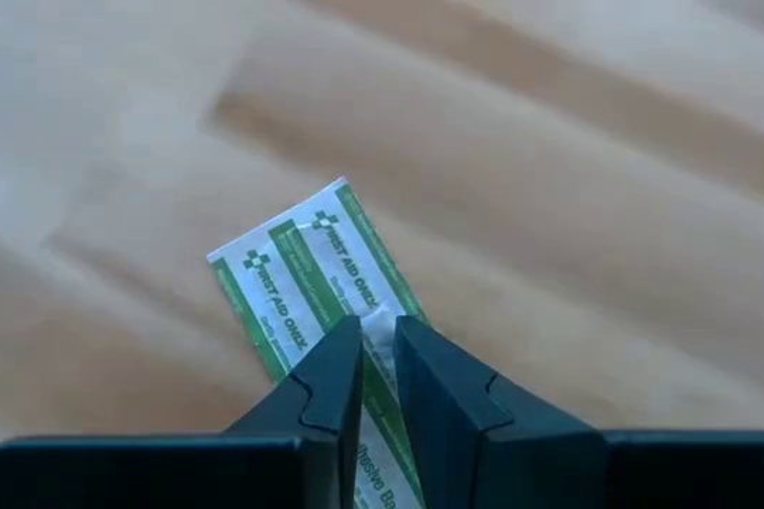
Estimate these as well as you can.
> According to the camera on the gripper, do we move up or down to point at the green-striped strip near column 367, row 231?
up
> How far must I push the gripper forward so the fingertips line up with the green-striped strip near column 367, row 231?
16mm
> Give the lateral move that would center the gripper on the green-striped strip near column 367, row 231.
4mm left
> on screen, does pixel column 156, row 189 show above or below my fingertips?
above
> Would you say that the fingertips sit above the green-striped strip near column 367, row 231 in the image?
no
